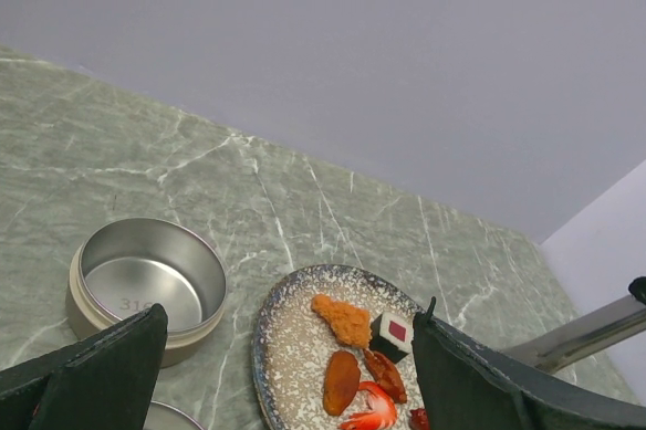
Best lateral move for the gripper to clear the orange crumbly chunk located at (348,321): left.
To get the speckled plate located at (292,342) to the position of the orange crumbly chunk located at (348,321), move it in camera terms 2.2in right, 0.7in up and 0.7in forward.
